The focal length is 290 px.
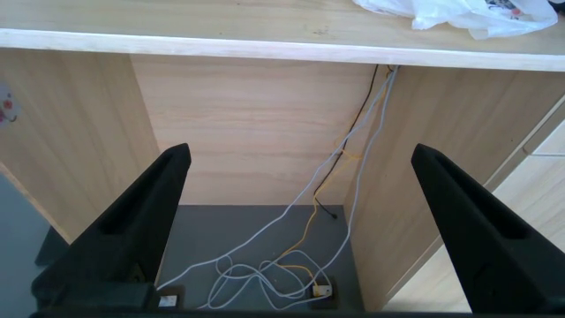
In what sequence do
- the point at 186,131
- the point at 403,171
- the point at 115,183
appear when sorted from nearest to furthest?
the point at 115,183
the point at 403,171
the point at 186,131

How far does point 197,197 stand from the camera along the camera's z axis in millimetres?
1305

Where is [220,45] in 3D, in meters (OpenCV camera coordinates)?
(-0.066, -0.129, 0.307)

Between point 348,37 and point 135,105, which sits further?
point 135,105

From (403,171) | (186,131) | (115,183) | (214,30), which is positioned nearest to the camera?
(214,30)

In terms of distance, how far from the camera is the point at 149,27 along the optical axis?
301 millimetres

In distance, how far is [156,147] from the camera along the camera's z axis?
106.4 centimetres

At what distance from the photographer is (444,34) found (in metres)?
0.35

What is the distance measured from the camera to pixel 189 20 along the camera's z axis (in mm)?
314

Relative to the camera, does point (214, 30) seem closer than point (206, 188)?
Yes

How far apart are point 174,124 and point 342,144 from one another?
610 millimetres

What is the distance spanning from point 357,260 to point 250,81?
2.660ft

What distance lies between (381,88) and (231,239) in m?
0.83

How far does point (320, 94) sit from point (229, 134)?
0.35 m

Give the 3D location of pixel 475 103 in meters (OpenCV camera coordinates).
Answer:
(0.381, -0.126, 0.574)

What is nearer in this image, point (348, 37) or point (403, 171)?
point (348, 37)

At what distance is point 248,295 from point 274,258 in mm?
174

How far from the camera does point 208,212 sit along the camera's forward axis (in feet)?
4.32

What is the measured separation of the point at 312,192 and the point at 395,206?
0.46 metres

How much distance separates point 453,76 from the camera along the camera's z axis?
63.6 centimetres

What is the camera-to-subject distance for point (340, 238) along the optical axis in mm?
1267

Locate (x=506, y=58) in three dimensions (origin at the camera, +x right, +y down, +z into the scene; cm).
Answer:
(25.7, -12.5, 33.3)

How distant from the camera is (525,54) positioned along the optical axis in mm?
331
